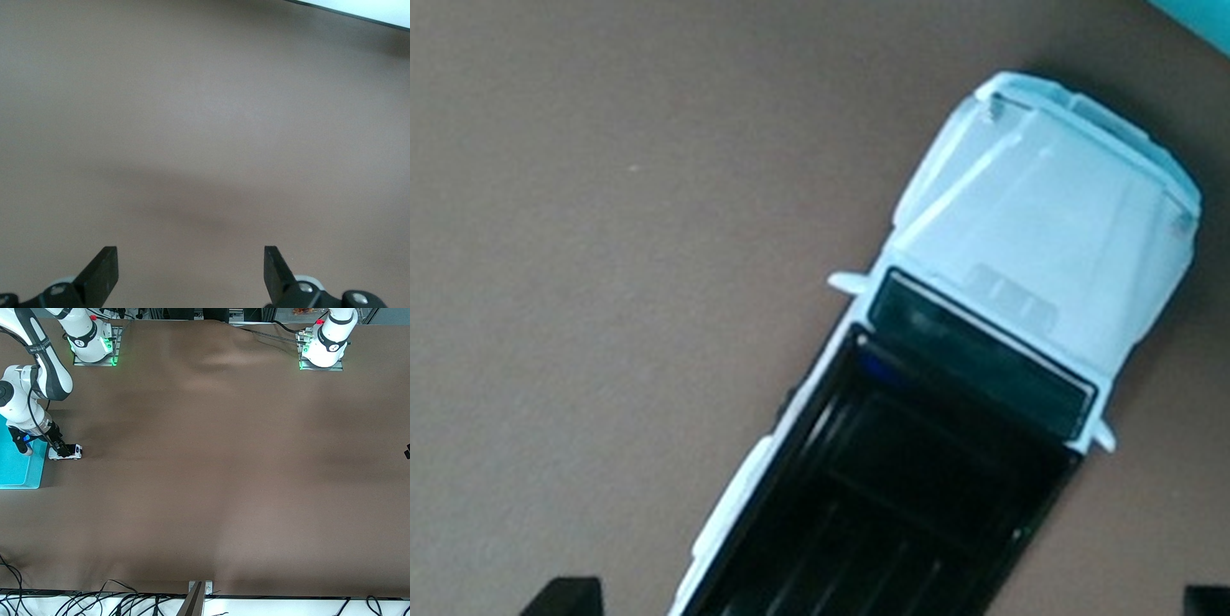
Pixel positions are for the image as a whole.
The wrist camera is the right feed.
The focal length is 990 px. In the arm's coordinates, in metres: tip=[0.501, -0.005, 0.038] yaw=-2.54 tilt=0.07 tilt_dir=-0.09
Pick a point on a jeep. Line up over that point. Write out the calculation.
Jeep: at (933, 523)
Going straight down, the gripper lands at: (901, 604)
Gap right in the picture: about 0.006 m
Gap up in the picture: about 0.015 m
Picture right, in the arm's axes = (cos(yaw), sin(yaw)) = (cos(-2.54), sin(-2.54)) = (-0.824, -0.566)
Picture up, in the arm's axes = (-sin(yaw), cos(yaw)) = (0.566, -0.824)
Move = gap right * picture right + gap up * picture up = 0.006 * (-0.824, -0.566) + 0.015 * (0.566, -0.824) = (0.004, -0.016) m
Goal = tip + move = (0.501, -0.005) + (0.004, -0.016) = (0.505, -0.021) m
Distance to move = sqrt(0.004^2 + (-0.016)^2) = 0.016 m
Lined up before moving (within 0.02 m)? 0.016 < 0.02, so yes
